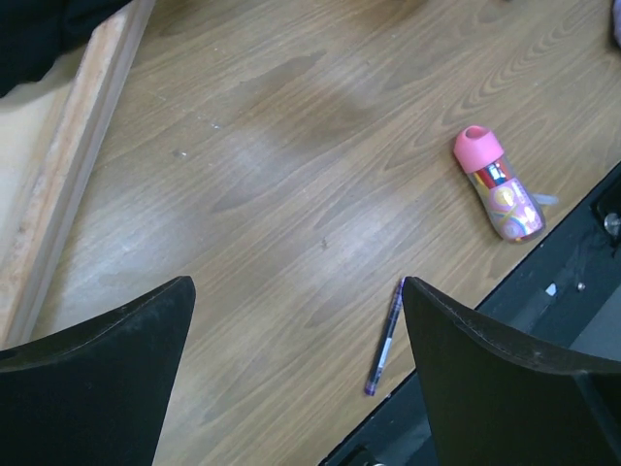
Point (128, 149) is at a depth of 31.2 cm.
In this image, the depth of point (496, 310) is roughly 42.8 cm.
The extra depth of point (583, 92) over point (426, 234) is 8.7 cm.
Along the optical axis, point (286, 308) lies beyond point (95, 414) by 26.6 cm.
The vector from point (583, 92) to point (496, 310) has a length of 31.3 cm.
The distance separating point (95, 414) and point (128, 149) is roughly 27.5 cm.
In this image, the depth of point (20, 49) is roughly 24.7 cm.
